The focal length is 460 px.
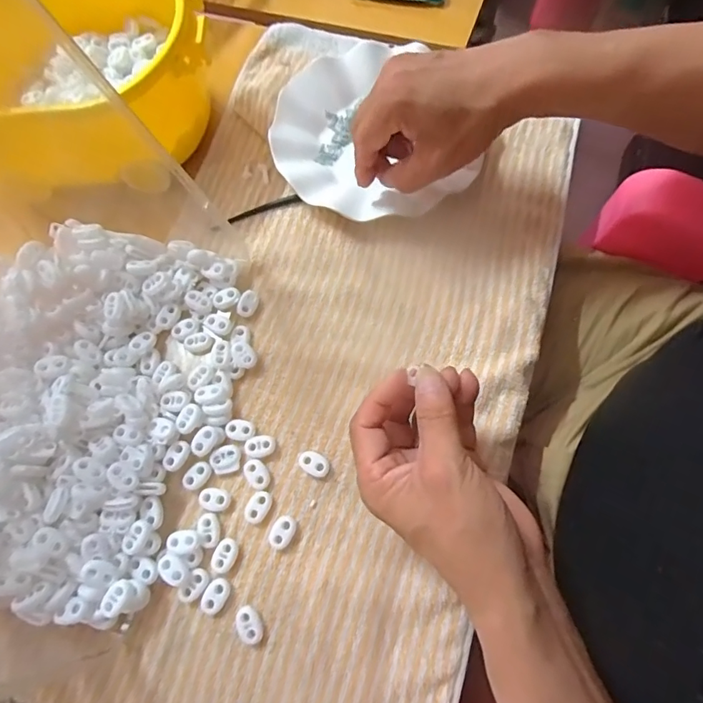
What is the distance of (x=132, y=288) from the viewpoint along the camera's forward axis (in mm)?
358

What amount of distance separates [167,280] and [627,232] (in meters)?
0.377

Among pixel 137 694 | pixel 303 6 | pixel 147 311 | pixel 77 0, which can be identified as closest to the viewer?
pixel 137 694

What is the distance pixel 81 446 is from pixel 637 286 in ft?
1.477

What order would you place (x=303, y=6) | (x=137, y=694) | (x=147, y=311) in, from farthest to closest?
(x=303, y=6) > (x=147, y=311) > (x=137, y=694)

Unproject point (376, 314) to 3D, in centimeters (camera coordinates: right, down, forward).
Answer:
(2.0, -2.9, 36.4)

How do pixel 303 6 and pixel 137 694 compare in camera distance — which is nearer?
pixel 137 694

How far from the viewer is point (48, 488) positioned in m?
0.308

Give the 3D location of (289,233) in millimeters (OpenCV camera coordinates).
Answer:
(-53, -101, 395)

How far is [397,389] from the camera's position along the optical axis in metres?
0.277

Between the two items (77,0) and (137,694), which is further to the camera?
(77,0)

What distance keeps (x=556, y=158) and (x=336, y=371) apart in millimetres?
251

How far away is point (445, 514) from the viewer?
231mm

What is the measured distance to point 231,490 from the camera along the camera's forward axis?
0.329 meters

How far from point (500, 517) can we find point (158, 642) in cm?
24.2

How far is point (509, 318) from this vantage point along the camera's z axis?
352mm

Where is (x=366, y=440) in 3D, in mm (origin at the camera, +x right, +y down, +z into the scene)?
(9, 53, 273)

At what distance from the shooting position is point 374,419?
10.81 inches

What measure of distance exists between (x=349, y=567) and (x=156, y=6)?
48.8 cm

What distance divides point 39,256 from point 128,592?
0.247 m

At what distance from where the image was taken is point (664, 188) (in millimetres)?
373

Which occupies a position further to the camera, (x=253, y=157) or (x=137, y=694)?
(x=253, y=157)

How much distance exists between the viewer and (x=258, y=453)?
33.1 cm
